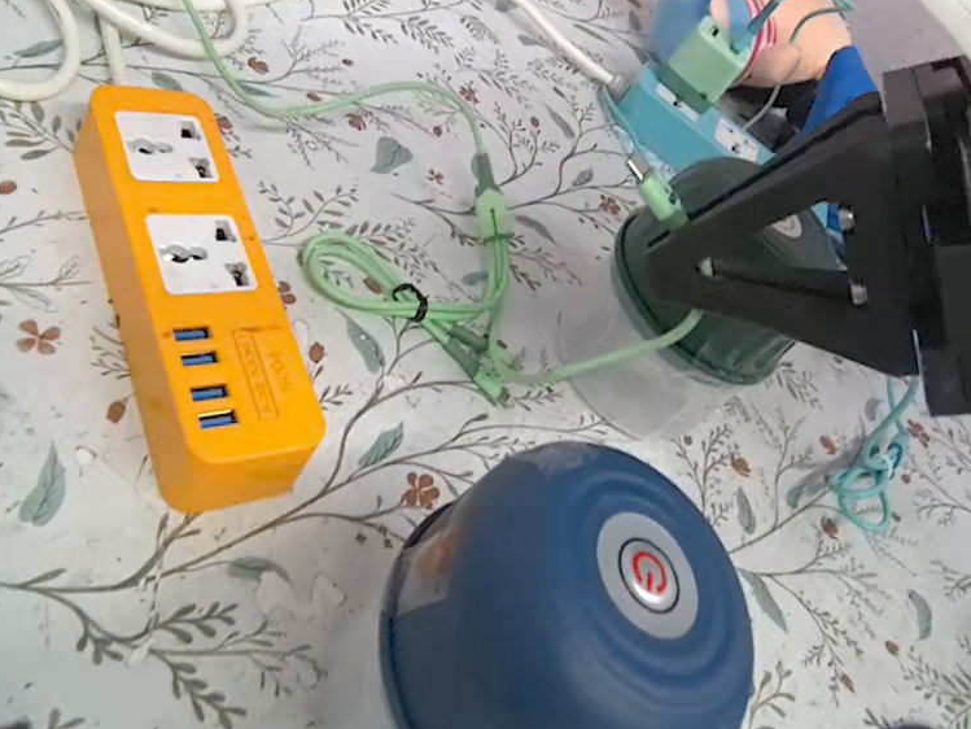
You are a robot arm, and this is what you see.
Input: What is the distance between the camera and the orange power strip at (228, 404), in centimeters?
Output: 27.4 centimeters.
